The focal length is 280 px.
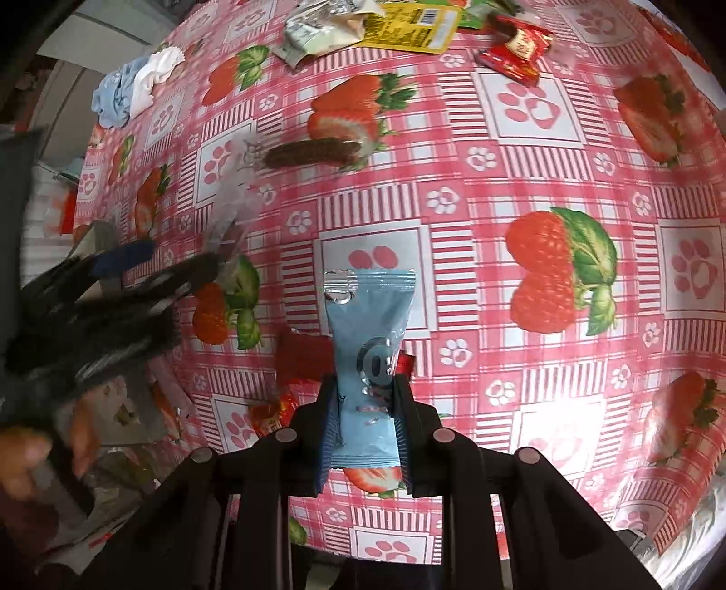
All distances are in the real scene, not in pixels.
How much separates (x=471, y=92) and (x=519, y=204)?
0.092 m

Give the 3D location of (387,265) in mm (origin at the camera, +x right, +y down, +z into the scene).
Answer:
(14, -28, 177)

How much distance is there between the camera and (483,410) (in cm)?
17.0

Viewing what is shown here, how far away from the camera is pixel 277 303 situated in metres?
0.201

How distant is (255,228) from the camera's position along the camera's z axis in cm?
20.0

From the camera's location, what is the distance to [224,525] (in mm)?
50

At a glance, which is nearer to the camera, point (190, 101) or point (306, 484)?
point (306, 484)

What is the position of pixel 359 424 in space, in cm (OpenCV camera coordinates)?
(-0.3, 5.1, 11.8)

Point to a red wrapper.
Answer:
(301, 354)

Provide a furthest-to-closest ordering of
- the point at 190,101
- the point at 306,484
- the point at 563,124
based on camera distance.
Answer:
the point at 190,101 > the point at 563,124 > the point at 306,484

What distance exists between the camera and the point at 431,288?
0.172 meters

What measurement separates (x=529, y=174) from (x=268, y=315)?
212mm

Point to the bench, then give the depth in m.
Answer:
(499, 291), 0.161 m

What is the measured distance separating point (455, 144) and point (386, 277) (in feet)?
0.393

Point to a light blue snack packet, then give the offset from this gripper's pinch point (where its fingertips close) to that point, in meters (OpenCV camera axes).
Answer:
(369, 362), offset (0.000, -0.015, -0.016)

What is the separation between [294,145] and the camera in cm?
18.4

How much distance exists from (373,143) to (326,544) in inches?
14.55

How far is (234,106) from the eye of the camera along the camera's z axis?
0.640 ft

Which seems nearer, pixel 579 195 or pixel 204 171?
pixel 579 195

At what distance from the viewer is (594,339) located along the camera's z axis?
0.474 ft
